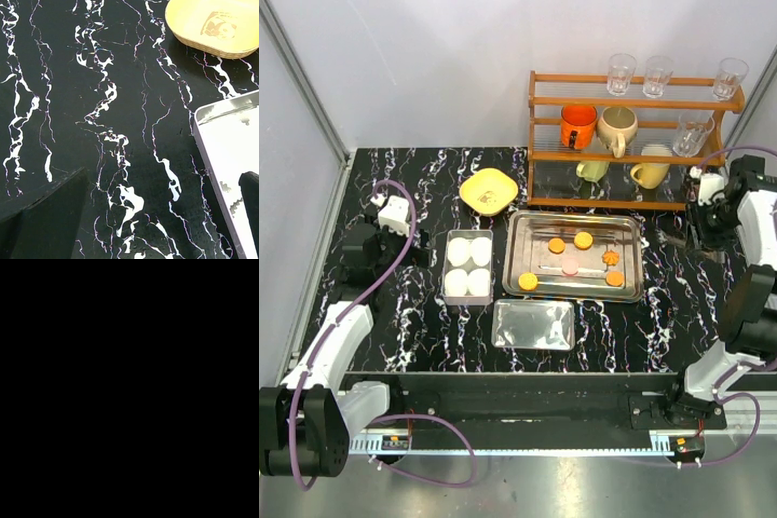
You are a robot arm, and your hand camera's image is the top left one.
teleop check: sideways distance from claw to the shallow rectangular metal tin near 218,124 (centimeters)? Answer: 5.7 cm to the right
how far forward must the claw go to be level with the shallow rectangular metal tin near 218,124
Use centimeters. Answer: ~12.7 cm
